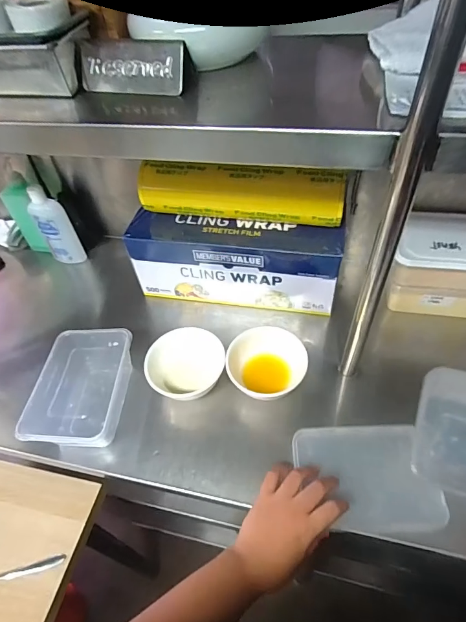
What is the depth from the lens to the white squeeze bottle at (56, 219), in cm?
74.4
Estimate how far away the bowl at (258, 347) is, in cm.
57.6
